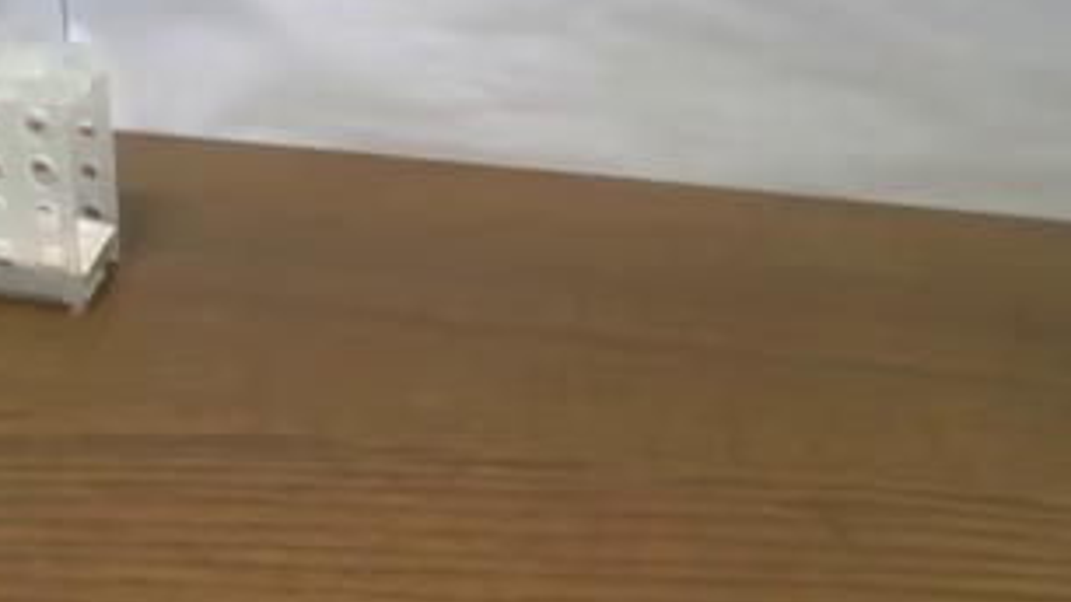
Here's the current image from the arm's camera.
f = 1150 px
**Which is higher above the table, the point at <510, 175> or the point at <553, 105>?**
the point at <553, 105>

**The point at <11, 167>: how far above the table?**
~6.1 centimetres

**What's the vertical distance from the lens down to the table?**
~24.9 centimetres

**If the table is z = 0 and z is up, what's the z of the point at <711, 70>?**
~6.4 centimetres

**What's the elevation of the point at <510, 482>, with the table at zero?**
~0.0 centimetres

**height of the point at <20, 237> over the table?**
~3.1 centimetres

